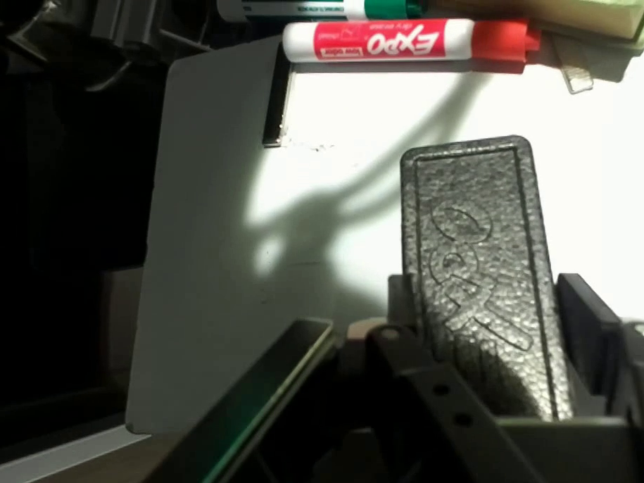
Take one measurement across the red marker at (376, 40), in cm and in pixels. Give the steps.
Real size ~ 12.2 cm
Edge pixels: (283, 40), (539, 40)
Size in pixels = 539 - 283 = 256 px
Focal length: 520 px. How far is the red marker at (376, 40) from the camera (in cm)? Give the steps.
Distance = focal length * real size / size in pixels = 520 * 12.2 / 256 = 24.8 cm
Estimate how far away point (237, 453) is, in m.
0.084
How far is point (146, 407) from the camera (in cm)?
24.4
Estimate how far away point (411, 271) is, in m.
0.179
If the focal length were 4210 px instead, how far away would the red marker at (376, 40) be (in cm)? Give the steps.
Distance = focal length * real size / size in pixels = 4210 * 12.2 / 256 = 200.6 cm
